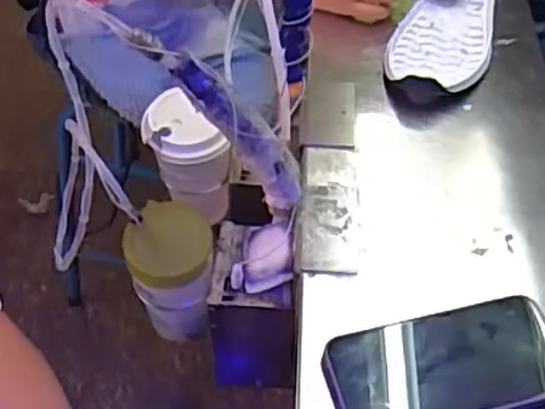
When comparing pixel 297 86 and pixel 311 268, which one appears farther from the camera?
pixel 297 86

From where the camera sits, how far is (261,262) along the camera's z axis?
59.5 centimetres

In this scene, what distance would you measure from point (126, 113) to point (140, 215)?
1.083 feet

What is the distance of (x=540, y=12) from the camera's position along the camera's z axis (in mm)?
883

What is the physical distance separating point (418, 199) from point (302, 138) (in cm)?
12.6

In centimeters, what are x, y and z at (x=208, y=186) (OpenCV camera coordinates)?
(-6.5, -1.8, 71.3)

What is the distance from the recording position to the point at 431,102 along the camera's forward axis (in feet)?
2.222

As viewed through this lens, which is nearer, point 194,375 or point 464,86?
point 464,86

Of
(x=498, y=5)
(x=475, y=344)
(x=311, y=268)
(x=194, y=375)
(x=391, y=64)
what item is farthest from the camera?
(x=194, y=375)

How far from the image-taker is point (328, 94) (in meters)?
0.681

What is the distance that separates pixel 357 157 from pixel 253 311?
16.3cm

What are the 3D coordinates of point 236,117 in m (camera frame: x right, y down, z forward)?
(-0.027, -0.064, 0.522)

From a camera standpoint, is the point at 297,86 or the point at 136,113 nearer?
the point at 297,86

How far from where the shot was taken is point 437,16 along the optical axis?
29.74 inches

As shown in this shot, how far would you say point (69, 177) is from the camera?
80.9 centimetres

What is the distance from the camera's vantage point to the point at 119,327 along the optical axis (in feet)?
4.447

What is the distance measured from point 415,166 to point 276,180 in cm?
13.4

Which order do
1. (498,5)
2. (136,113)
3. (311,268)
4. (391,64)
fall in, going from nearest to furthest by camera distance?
(311,268), (391,64), (498,5), (136,113)

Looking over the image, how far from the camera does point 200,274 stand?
0.610 meters

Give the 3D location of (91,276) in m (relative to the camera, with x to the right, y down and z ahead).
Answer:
(-0.381, 0.151, 1.502)

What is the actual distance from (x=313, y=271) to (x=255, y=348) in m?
0.144

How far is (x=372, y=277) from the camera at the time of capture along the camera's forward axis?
56.0 cm

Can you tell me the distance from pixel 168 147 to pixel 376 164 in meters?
0.193
